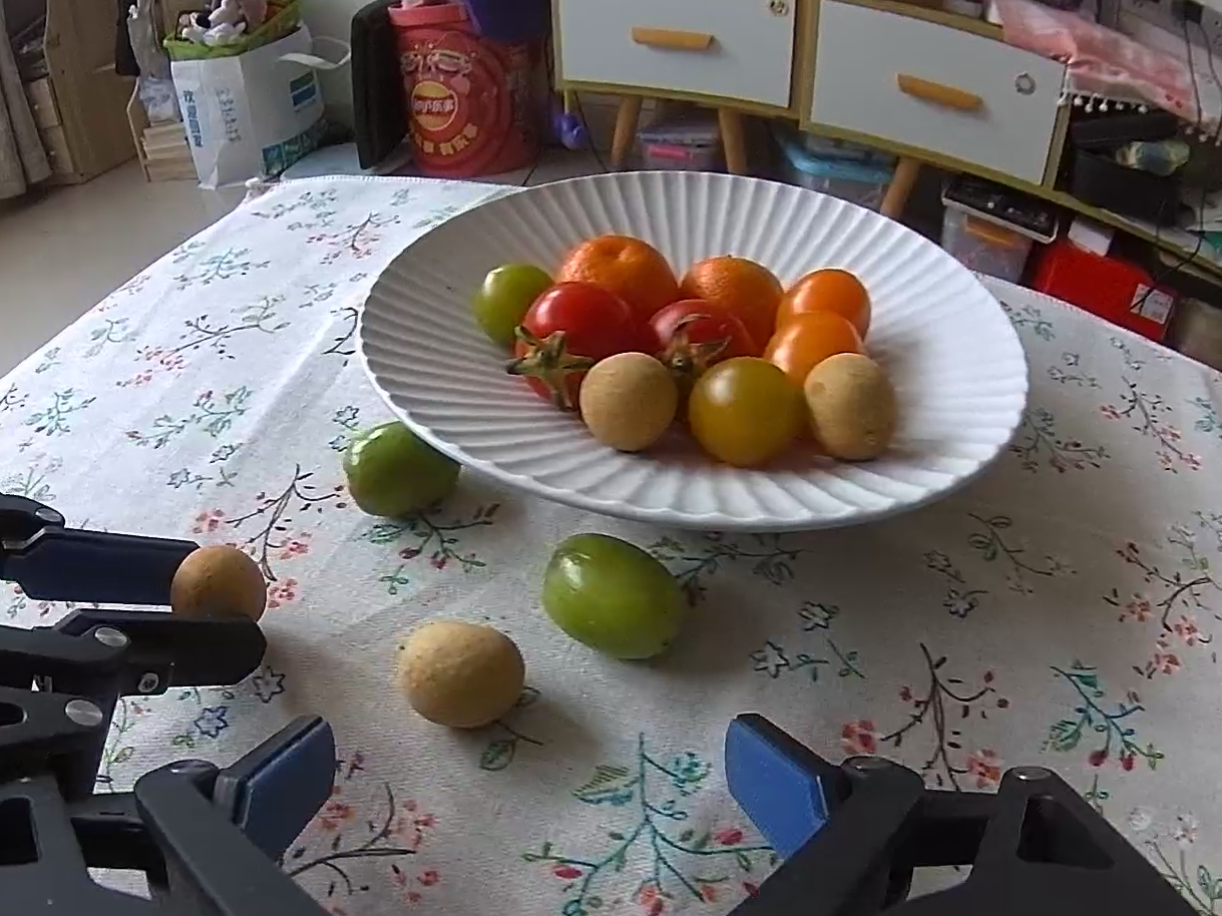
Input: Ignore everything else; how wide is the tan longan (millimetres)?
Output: 28 mm
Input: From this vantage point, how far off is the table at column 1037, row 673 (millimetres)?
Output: 163 mm
